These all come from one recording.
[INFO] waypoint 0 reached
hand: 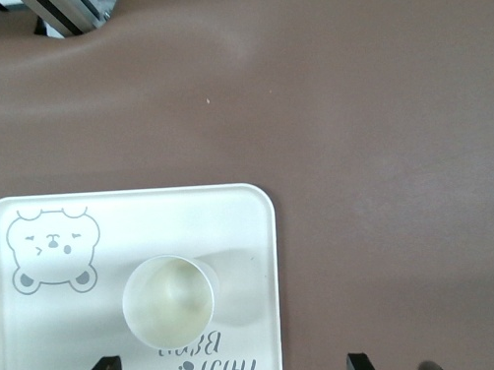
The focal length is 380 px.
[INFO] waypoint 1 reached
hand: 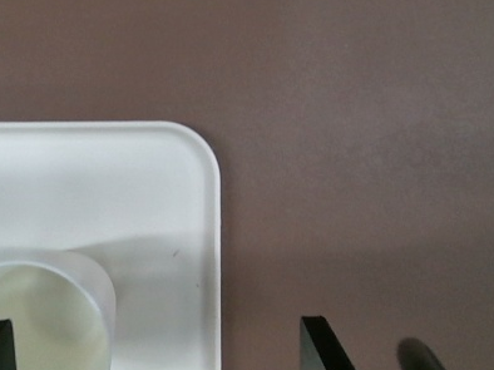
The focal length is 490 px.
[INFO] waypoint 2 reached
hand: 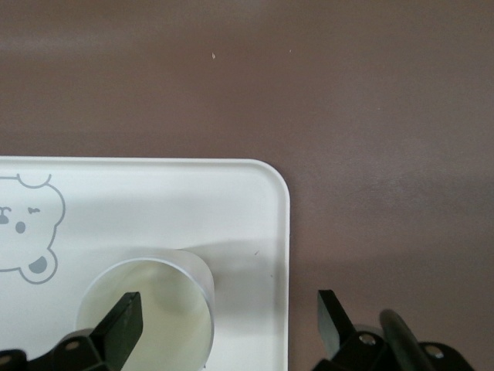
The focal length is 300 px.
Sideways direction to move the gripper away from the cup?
Right.
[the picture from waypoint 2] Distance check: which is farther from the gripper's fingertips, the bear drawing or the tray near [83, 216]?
The bear drawing.
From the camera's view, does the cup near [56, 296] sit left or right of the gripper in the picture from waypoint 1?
Left.
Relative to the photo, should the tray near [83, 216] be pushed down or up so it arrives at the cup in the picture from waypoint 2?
Down.
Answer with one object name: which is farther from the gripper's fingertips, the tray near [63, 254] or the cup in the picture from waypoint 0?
The tray.
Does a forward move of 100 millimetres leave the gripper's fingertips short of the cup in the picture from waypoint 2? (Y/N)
N.
